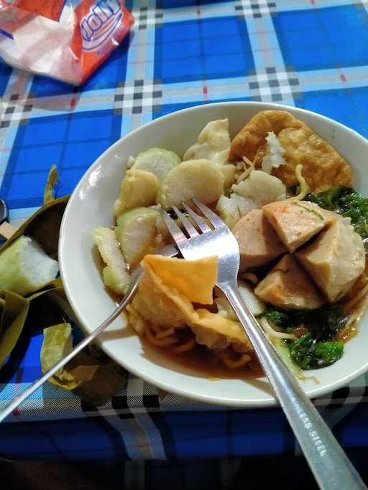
Guess how far the sliced meatball near 335,259 is from the lens. In millimetres, please. 319 mm
From the camera's point of view, how much farther is the fried tofu near 294,149 than the leaf wrapper near 78,368? In millimetres, please. 55 mm
Quick check: how far is the sliced meatball near 335,259 from the point at 305,296? In millimetres, please. 25 mm
Camera-to-point at 311,239 range? In millimetres, please. 338 mm
The point at 261,132 and the point at 18,214: how much farther off is the second one? In millimetres, please. 58 mm
Need depth of the fork tines near 195,221 from the camera. In millimetres, please. 352 mm
How far into the scene is the green vegetable near 315,336, counting from the camera? In millimetres, please. 326 mm
What is the direct line distance between the leaf wrapper near 78,368 and the fork tines near 195,221? In millimetres, please. 99 mm
